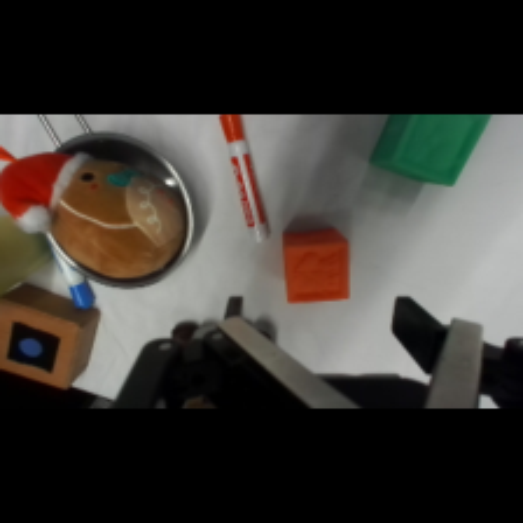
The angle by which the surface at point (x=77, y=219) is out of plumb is 85°.
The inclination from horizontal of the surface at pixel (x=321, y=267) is 1°.
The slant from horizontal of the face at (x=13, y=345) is 3°.
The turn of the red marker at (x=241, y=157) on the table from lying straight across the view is 76°.
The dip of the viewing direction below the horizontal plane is 72°.
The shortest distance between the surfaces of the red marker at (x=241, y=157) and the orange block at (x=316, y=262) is 1.7 centimetres.
